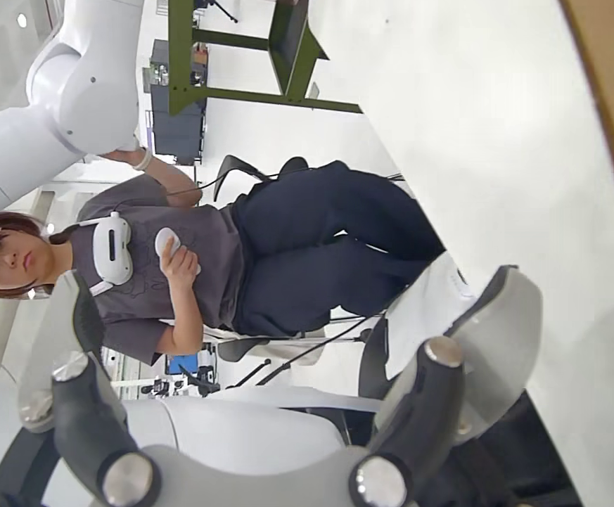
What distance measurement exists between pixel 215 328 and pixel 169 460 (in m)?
0.830

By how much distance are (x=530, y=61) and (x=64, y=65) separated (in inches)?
15.63

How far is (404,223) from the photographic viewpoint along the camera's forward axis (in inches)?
27.07

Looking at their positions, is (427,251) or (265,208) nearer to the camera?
(427,251)

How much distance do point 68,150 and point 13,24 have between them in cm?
722.0

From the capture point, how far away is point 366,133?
1667 millimetres

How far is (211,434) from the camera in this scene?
296 mm

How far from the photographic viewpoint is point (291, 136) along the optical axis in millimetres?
2434

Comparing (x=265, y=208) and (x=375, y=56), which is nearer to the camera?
(x=375, y=56)

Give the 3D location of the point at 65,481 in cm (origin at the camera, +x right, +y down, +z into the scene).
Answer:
(-17.4, 16.6, 21.4)

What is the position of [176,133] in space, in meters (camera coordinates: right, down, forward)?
(-1.761, -1.602, 4.255)

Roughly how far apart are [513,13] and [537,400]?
0.186m

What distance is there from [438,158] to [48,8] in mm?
8271

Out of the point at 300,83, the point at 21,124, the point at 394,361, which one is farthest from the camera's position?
the point at 300,83

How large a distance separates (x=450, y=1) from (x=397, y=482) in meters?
0.247

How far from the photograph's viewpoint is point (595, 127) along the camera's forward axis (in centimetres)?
13.4

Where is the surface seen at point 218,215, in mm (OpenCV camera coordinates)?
(-231, -96, 835)

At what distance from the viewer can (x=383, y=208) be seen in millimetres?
686

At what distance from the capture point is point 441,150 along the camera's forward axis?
217 mm

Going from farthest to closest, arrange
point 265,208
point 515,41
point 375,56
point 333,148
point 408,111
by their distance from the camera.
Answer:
point 333,148, point 265,208, point 375,56, point 408,111, point 515,41

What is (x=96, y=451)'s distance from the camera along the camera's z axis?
0.186ft

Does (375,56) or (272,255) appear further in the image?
(272,255)

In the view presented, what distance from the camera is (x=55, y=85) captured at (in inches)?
12.03
